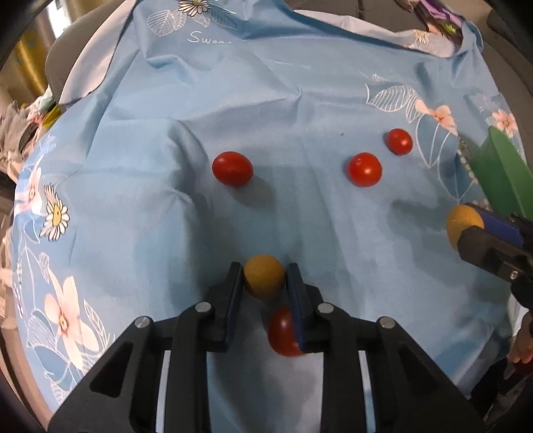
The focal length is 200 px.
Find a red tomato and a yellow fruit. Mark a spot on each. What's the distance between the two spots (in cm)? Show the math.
Red tomato: pixel (232, 167), depth: about 13.8 cm
Yellow fruit: pixel (263, 271), depth: about 10.8 cm
Gap across the image: about 6.8 cm
Depth gap = 13.8 - 10.8 = 3.0 cm
Straight-line distance = sqrt(gap across the image^2 + depth gap^2) = sqrt(6.8^2 + 3.0^2) = 7.4 cm
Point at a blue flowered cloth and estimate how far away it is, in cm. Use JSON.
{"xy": [126, 226], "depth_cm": 12.0}
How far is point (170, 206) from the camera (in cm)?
11.2
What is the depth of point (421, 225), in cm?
14.5
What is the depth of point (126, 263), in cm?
12.0
